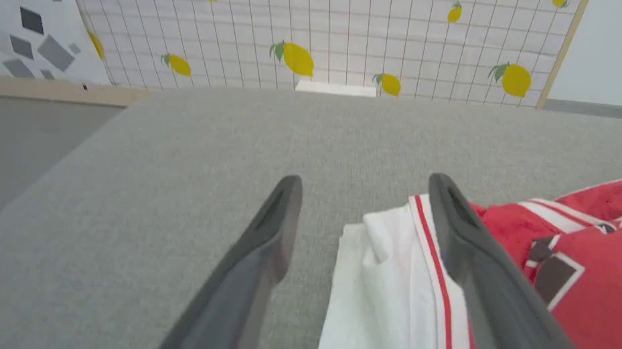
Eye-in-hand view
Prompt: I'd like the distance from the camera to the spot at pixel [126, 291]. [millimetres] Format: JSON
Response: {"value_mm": 206}

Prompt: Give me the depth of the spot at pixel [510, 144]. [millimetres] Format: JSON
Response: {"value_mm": 301}

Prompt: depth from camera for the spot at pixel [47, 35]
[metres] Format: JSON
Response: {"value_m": 0.980}

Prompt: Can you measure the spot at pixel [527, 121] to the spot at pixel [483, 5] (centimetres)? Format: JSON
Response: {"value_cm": 52.8}

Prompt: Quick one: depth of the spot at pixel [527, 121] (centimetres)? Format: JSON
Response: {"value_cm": 34.2}

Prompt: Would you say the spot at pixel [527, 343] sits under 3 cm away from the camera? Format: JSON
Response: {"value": false}

